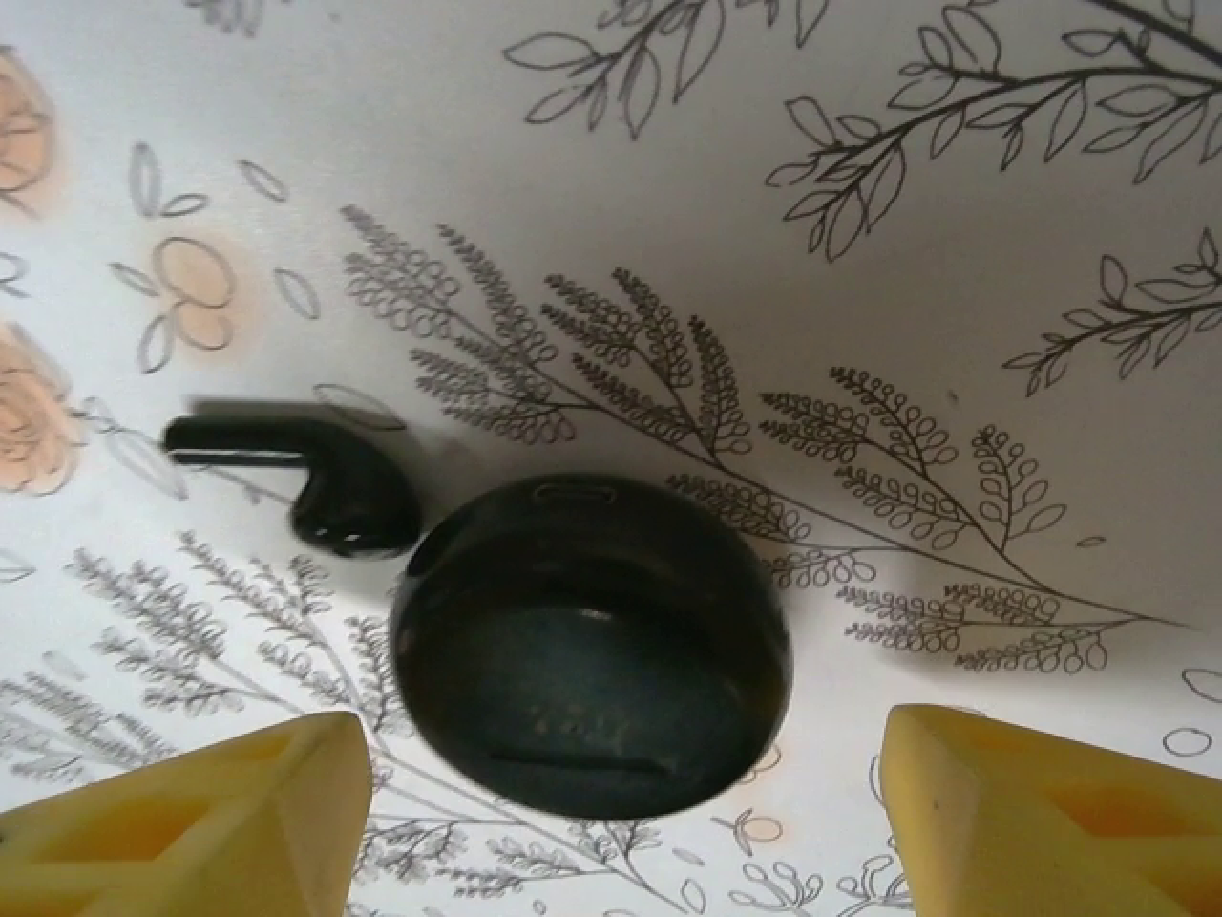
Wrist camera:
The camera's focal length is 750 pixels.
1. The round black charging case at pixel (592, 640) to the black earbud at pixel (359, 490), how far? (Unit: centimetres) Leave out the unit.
3.4
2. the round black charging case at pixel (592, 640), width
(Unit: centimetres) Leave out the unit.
4.7
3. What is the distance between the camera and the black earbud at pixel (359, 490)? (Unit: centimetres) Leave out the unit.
8.9
